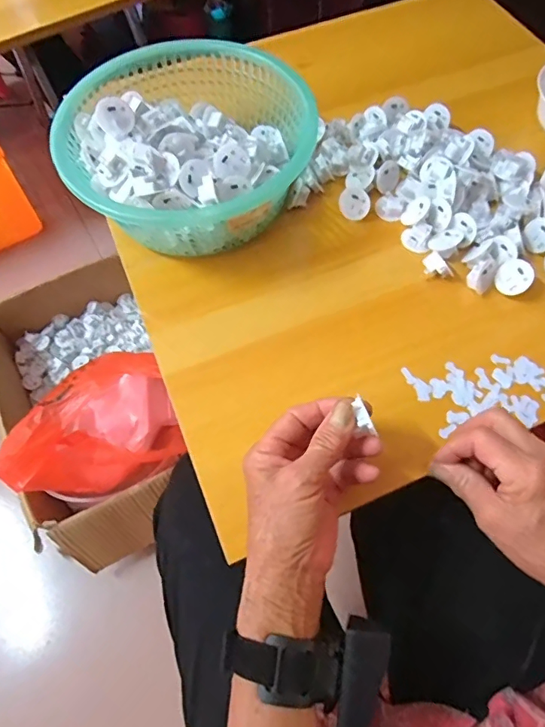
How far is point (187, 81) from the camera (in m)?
0.443
